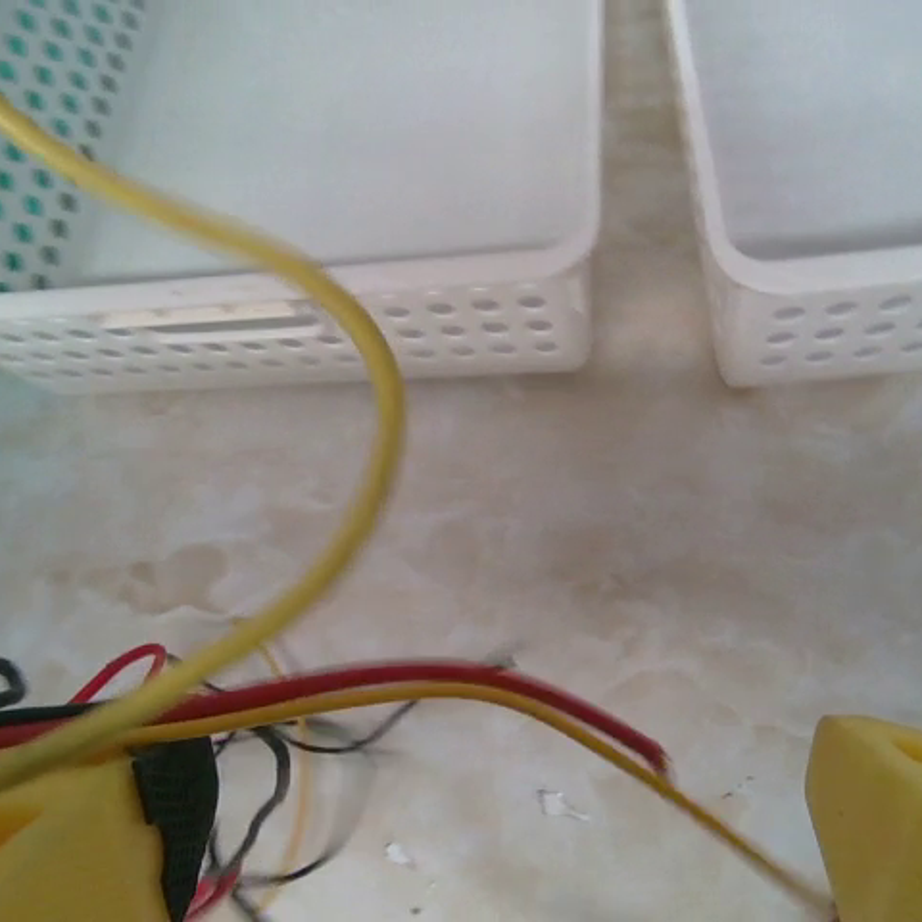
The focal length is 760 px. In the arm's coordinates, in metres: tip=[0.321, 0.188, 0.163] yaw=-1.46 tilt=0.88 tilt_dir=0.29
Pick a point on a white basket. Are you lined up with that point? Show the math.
White basket: at (413, 143)
Where the gripper would land if lowered straight down: (609, 781)
Gap right in the picture ≈ -0.072 m
Gap up in the picture ≈ 0.269 m
Picture right, in the arm's axes = (cos(yaw), sin(yaw)) = (cos(-1.46), sin(-1.46)) = (0.111, -0.994)
Picture up, in the arm's axes = (-sin(yaw), cos(yaw)) = (0.994, 0.111)
Move = gap right × picture right + gap up × picture up = -0.072 × (0.111, -0.994) + 0.269 × (0.994, 0.111) = (0.259, 0.101) m
Target = tip + move = (0.321, 0.188) + (0.259, 0.101) = (0.580, 0.289) m
Distance to move = √(0.259² + 0.101²) = 0.278 m
Lined up (within 0.02 m)? 0.278 ≥ 0.02, so no
